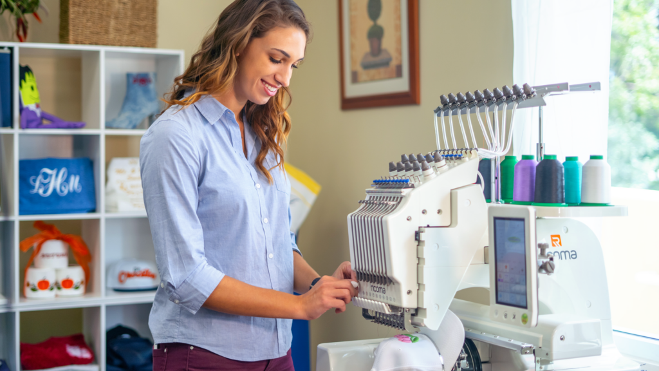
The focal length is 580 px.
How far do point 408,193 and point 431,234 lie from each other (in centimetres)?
9

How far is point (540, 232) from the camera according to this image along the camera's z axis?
4.20ft

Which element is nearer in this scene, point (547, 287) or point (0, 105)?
point (547, 287)

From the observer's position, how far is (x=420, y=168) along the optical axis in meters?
1.22

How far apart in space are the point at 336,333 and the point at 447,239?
1.72 metres

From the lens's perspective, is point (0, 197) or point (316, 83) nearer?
point (0, 197)

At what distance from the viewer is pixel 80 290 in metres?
2.48

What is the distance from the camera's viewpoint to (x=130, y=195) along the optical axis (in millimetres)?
2541

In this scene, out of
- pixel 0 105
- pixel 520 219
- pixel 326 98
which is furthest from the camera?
pixel 326 98

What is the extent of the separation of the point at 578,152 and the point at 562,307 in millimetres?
486

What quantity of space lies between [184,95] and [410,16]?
121cm

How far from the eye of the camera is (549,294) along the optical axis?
129 centimetres

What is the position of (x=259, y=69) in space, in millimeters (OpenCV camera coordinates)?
(-157, -259, 1297)

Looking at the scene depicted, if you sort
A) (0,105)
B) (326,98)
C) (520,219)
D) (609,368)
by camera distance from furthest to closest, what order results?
(326,98), (0,105), (609,368), (520,219)

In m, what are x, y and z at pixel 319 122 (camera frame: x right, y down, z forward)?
(-0.05, -0.32, 2.94)

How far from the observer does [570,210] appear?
1.14m

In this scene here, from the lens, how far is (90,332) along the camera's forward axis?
2660 mm

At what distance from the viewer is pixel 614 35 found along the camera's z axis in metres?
1.69

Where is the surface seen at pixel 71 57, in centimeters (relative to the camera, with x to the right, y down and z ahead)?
(-121, -60, 270)

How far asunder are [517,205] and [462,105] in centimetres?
39

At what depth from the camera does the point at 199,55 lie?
4.42 ft

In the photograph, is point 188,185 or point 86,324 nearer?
point 188,185

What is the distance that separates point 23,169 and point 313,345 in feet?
5.27
